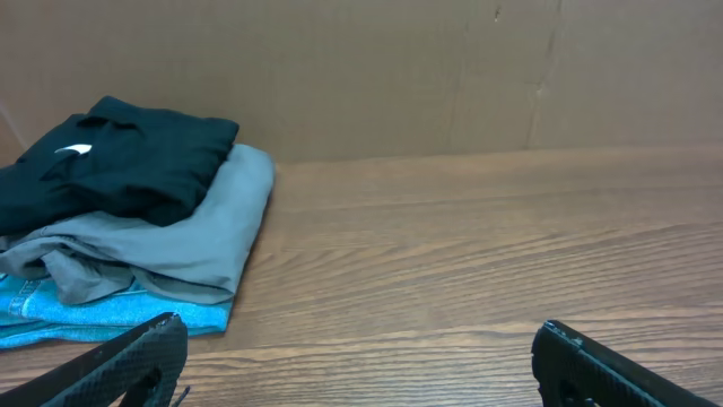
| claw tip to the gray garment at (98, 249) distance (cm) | 28.9 |
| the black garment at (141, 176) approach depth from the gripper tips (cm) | 23.1 |
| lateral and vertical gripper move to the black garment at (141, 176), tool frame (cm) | 19.7 left, 4.9 down |
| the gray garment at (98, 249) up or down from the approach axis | down |
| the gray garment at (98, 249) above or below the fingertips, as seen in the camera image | above |
